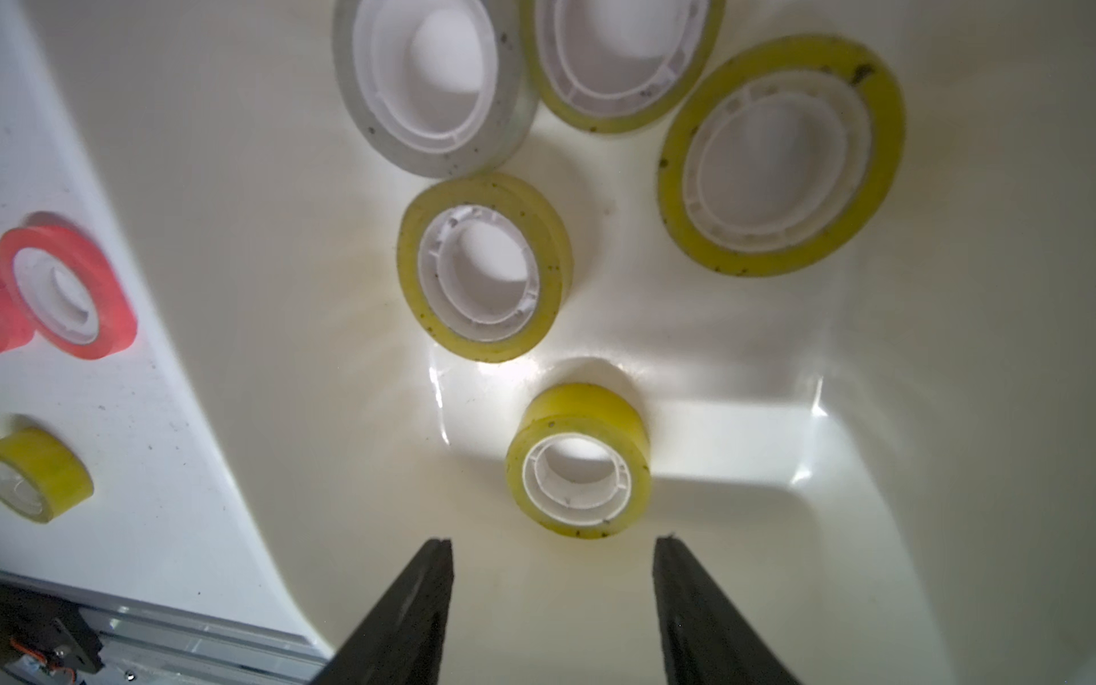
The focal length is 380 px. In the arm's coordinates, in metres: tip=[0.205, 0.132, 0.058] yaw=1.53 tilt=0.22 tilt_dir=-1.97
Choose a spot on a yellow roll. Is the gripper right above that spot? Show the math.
Yellow roll: at (580, 417)
Spot straight below the gripper: (577, 439)
Gap right in the image: about 0.002 m
Gap up in the image: about 0.018 m
Image right, in the arm's axes = (cos(yaw), sin(yaw)) = (cos(1.53), sin(1.53)) = (0.041, 0.999)
Image up, in the arm's axes = (-sin(yaw), cos(yaw)) = (-0.999, 0.041)
Move = gap right * image right + gap up * image up = 0.002 * (0.041, 0.999) + 0.018 * (-0.999, 0.041) = (-0.018, 0.003) m
Goal = tip + move = (0.205, 0.132) + (-0.018, 0.003) = (0.187, 0.135) m
Distance to move = sqrt((-0.018)^2 + 0.003^2) = 0.018 m
Lined up (within 0.02 m)? 0.018 < 0.02, so yes
